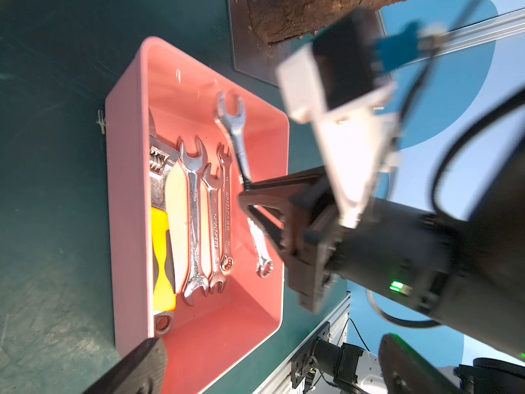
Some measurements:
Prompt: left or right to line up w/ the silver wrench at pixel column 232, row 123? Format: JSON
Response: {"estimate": "left"}

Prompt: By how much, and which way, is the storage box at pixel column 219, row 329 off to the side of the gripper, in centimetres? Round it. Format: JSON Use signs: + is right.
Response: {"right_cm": -6}

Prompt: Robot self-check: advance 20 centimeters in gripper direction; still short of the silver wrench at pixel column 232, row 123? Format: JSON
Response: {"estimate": false}

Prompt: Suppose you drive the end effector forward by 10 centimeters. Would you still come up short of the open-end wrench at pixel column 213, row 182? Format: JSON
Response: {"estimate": true}

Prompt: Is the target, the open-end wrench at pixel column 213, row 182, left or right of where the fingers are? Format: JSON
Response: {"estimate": "left"}

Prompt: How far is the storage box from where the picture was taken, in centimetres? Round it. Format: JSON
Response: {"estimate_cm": 24}

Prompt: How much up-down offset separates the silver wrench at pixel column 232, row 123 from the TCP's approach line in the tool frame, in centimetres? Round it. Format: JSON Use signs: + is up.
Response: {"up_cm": 6}

